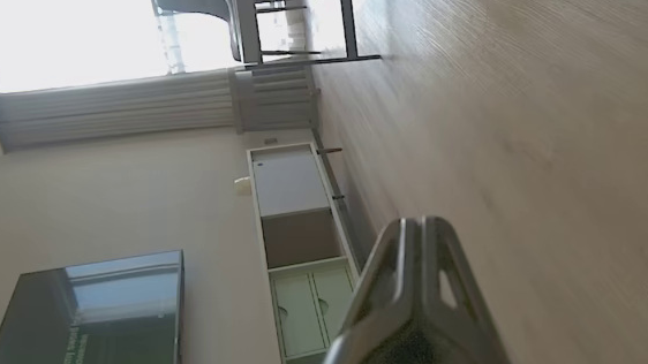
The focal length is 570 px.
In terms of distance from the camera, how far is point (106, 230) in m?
3.250

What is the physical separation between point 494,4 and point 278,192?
5.681ft

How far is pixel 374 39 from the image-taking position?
1969mm

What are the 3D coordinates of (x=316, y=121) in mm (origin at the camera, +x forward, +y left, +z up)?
(3731, 39, 397)

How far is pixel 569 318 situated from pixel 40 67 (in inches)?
147.98

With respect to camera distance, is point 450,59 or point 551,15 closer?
point 551,15

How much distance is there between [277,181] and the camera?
2705 mm

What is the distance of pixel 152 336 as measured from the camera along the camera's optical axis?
101.30 inches

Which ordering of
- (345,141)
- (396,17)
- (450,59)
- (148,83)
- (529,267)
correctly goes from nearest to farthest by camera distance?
(529,267)
(450,59)
(396,17)
(345,141)
(148,83)

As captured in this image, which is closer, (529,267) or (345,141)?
(529,267)

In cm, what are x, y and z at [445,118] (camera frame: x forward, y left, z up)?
(139.1, -30.6, 16.0)

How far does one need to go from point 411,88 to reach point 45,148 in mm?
3071

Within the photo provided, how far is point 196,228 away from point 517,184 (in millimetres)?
2394

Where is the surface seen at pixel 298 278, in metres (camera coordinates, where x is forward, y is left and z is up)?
(2.221, 0.088, -0.360)

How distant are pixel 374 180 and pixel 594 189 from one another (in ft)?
5.075

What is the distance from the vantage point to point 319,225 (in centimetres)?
254.6

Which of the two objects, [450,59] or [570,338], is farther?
[450,59]

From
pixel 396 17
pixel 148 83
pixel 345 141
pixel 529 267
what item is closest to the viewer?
pixel 529 267

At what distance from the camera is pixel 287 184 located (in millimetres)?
2684

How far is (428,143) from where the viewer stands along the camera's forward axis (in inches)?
61.37

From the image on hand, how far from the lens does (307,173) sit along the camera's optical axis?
107.94 inches

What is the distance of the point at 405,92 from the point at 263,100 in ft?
6.848

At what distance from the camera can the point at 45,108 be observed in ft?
12.508
